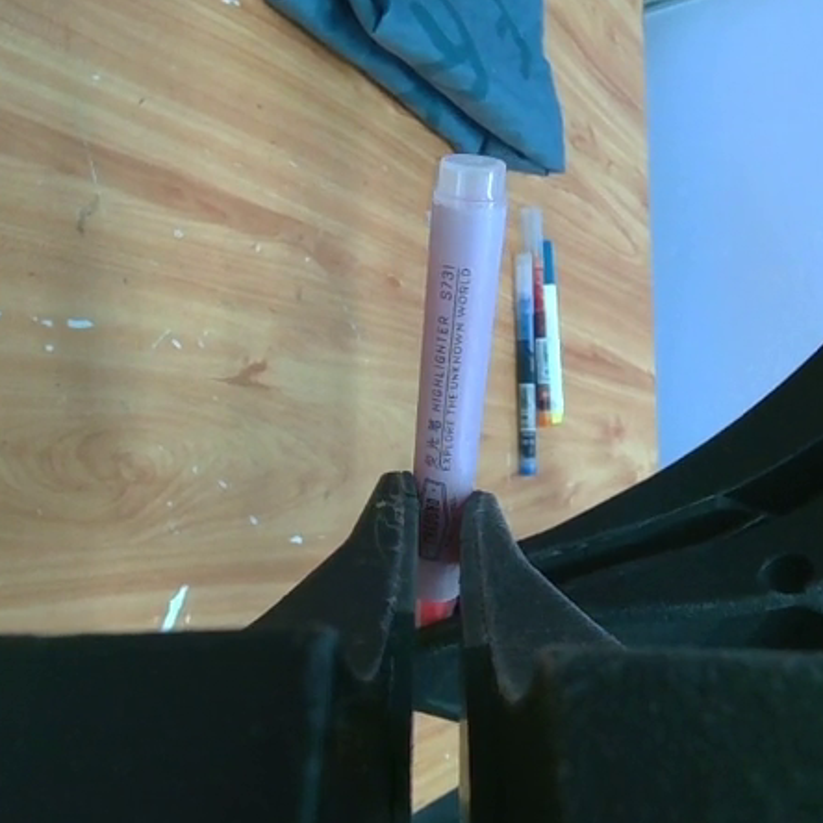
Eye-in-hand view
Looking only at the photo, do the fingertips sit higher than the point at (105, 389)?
no
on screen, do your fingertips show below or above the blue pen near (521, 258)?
below
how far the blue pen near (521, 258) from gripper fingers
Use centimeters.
38.6
